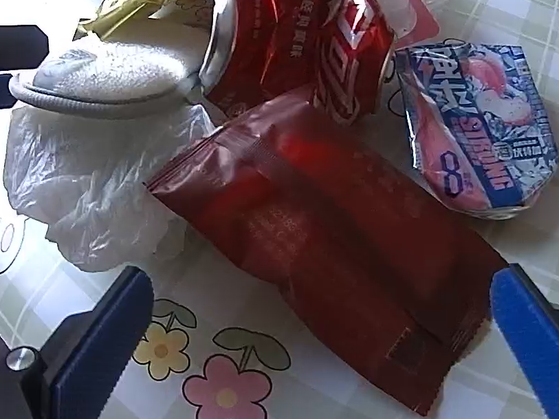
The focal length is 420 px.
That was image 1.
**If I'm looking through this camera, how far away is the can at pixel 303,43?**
Approximately 21.3 cm

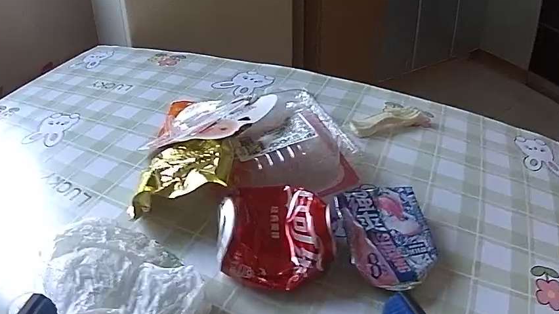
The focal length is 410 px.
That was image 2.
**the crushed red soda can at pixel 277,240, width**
Approximately 9.2 cm

